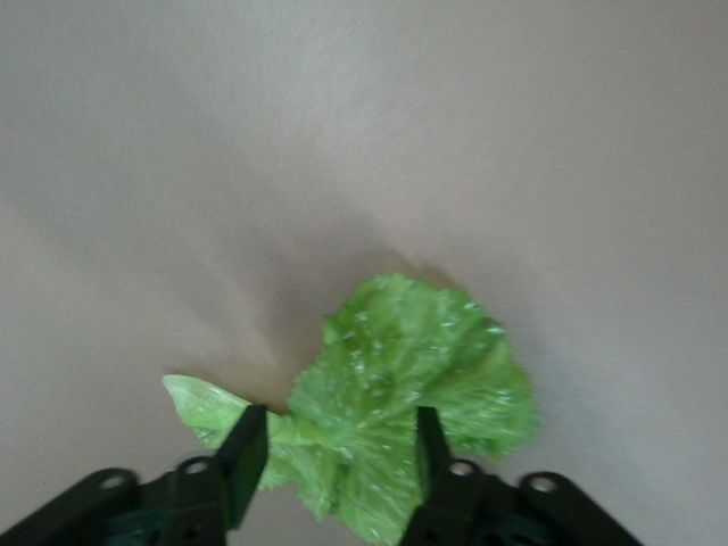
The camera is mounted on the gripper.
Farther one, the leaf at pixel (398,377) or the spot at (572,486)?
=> leaf at pixel (398,377)
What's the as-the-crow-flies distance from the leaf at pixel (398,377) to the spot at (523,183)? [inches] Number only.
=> 4.0
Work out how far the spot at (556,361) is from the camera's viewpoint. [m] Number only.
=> 0.206
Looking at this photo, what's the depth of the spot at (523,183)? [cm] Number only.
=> 19.2
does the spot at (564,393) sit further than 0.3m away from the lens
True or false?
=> False
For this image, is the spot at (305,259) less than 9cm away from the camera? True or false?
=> False
